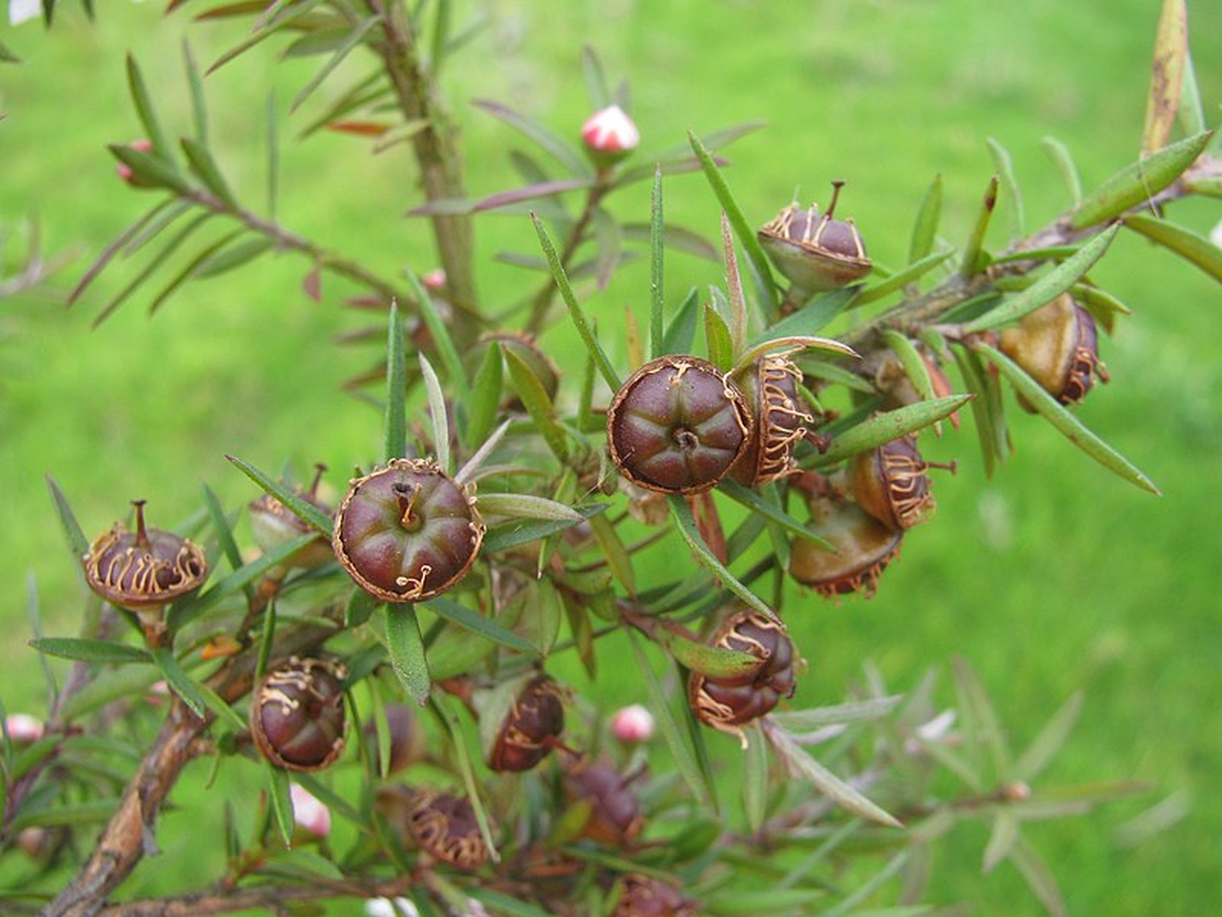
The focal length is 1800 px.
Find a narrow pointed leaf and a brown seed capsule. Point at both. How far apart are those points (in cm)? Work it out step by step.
Narrow pointed leaf: pixel (1066, 421), depth ≈ 9.9 cm
Brown seed capsule: pixel (407, 531), depth ≈ 9.4 cm
Offset across the image ≈ 3.6 cm
Depth offset = 9.9 − 9.4 = 0.5 cm
Total distance = √(offset across the image² + depth offset²) = √(3.6² + 0.5²) = 3.6 cm
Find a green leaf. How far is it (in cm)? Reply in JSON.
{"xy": [656, 271], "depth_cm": 9.3}
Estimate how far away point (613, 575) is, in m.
0.110
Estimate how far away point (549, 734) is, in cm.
11.5
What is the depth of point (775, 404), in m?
0.094
